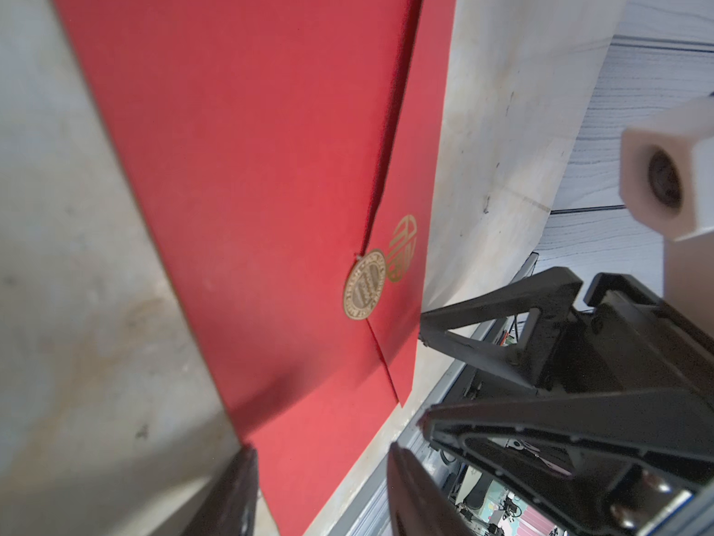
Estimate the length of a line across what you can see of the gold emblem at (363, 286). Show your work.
Real span ~ 2.5 cm
Edge pixels: (353, 319), (376, 249)
Span in the image = sqrt((376 - 353)**2 + (319 - 249)**2) = 74 px
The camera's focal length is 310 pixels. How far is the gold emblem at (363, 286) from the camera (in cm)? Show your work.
Distance from the camera = focal length * real span / span in the image = 310 * 2.5 / 74 = 10.5 cm
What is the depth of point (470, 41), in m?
0.110
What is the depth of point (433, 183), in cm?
12.5
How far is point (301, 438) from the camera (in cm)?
11.2
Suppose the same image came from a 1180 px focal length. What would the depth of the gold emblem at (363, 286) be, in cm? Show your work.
Distance from the camera = focal length * real span / span in the image = 1180 * 2.5 / 74 = 39.9 cm
